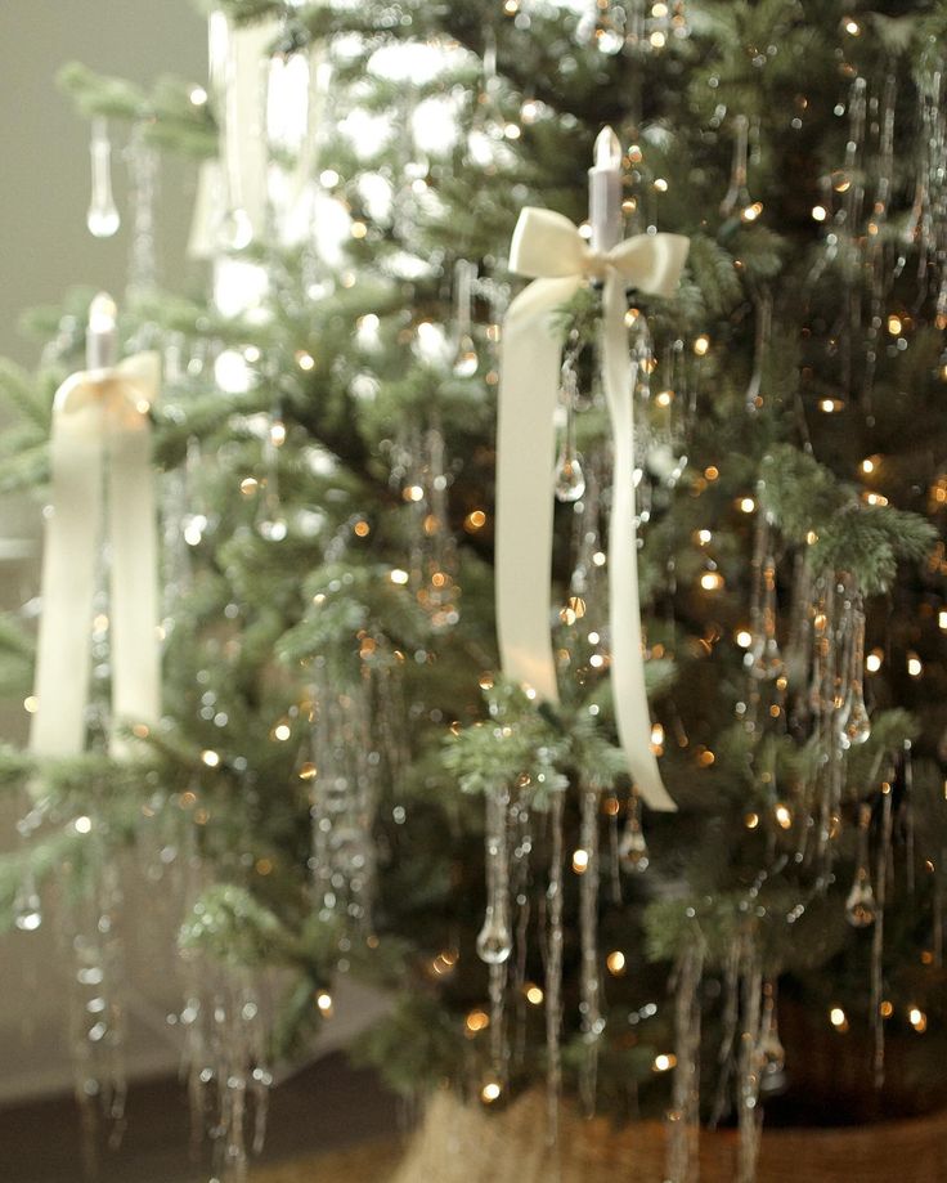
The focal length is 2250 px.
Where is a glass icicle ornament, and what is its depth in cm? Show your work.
Position in the image: (555, 968)
Opposite edges: (552, 1143), (557, 793)
Apparent size = sqrt((557 - 552)^2 + (1143 - 793)^2) = 350 px
Physical size ≈ 20.4 cm
Distance from the camera = focal length * physical size / apparent size = 2250 * 20.4 / 350 = 131.1 cm
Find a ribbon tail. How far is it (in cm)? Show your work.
Position in the image: (625, 561)
Opposite edges: (610, 276), (652, 809)
Apparent size = sqrt((652 - 610)^2 + (809 - 276)^2) = 535 px
Physical size ≈ 27.9 cm
Distance from the camera = focal length * physical size / apparent size = 2250 * 27.9 / 535 = 117.3 cm
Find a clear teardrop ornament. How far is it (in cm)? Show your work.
Position in the image: (856, 689)
Opposite edges: (852, 745), (858, 603)
Apparent size = sqrt((858 - 852)^2 + (745 - 603)^2) = 142 px
Physical size ≈ 7.4 cm
Distance from the camera = focal length * physical size / apparent size = 2250 * 7.4 / 142 = 117.3 cm
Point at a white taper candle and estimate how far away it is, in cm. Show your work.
Position in the image: (605, 192)
Opposite edges: (604, 250), (606, 128)
Apparent size = sqrt((606 - 604)^2 + (250 - 128)^2) = 122 px
Physical size ≈ 6.4 cm
Distance from the camera = focal length * physical size / apparent size = 2250 * 6.4 / 122 = 118.0 cm
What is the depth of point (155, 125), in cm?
152.6
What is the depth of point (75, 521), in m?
1.411
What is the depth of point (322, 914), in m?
1.389
